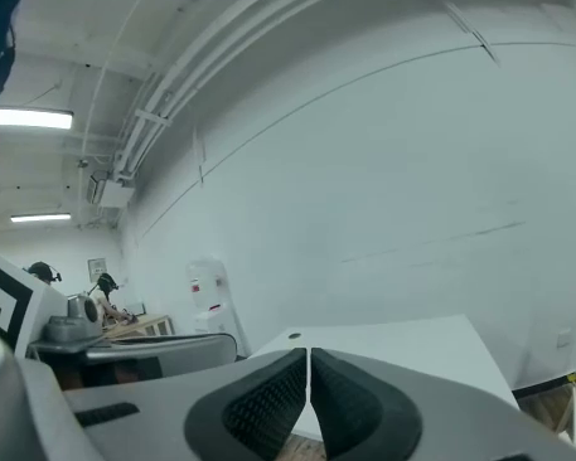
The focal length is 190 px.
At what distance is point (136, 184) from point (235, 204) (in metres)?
2.962

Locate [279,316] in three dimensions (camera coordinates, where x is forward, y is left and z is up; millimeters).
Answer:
(1347, 75, -649)

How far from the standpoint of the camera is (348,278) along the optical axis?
41.28 inches

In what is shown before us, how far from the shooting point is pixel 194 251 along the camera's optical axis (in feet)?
6.554

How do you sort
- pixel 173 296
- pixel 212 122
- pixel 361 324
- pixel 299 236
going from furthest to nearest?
pixel 173 296 → pixel 212 122 → pixel 299 236 → pixel 361 324

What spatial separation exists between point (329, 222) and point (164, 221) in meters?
2.404

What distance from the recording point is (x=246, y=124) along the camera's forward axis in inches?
60.73

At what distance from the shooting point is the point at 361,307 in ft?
3.272

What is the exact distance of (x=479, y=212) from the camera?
25.90 inches

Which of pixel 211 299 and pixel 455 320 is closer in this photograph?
pixel 455 320

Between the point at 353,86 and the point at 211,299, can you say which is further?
the point at 211,299

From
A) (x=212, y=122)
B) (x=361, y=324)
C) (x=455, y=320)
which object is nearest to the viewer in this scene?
(x=455, y=320)

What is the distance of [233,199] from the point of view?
63.29 inches

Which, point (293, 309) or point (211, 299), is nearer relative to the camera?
point (293, 309)

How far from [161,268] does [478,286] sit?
347.1cm

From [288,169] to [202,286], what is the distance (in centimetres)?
119.1

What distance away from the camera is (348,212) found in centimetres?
105.3

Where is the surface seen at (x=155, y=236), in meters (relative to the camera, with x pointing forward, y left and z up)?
(2.703, 2.066, -0.047)

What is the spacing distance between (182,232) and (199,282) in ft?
2.959

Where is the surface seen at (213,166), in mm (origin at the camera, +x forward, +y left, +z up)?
(1780, 718, 619)

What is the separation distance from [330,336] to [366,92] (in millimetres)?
1376

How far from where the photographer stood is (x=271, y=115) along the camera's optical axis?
1383mm

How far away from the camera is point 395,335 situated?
1.985 ft
